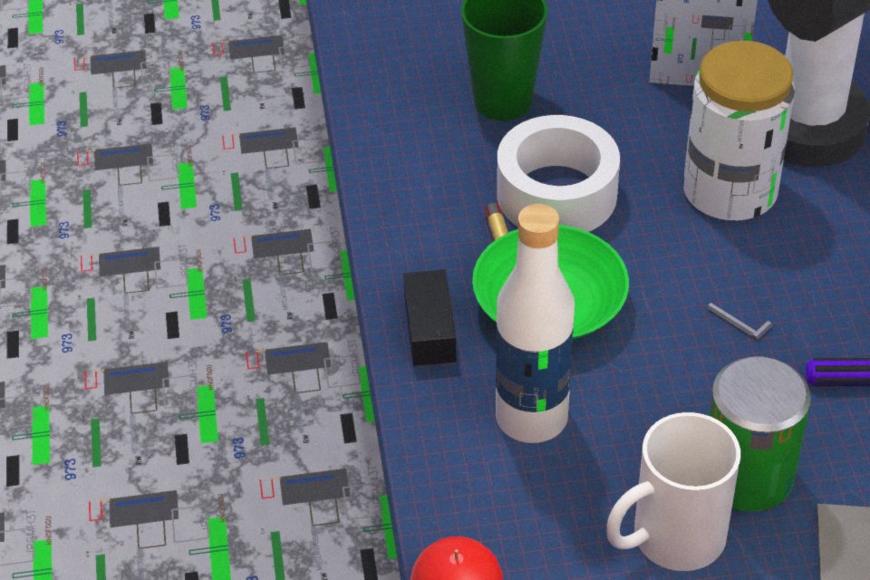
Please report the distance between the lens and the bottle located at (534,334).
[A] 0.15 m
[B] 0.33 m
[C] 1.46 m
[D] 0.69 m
[C] 1.46 m
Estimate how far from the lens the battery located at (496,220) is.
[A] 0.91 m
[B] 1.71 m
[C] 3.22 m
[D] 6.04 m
[B] 1.71 m
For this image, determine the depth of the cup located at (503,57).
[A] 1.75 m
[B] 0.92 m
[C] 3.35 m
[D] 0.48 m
[A] 1.75 m
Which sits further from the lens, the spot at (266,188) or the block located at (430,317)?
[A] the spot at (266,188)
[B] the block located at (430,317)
[A] the spot at (266,188)
